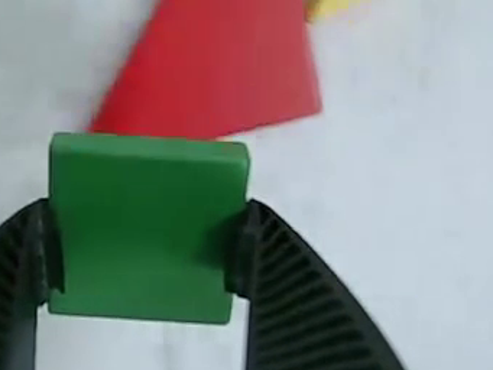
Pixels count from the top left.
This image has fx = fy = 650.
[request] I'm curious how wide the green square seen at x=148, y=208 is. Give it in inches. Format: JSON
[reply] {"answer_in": 1.4}
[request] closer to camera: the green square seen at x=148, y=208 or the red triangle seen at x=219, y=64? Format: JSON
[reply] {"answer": "green square"}
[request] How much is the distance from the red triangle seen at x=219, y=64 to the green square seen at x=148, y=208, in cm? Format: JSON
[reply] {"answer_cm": 5.1}
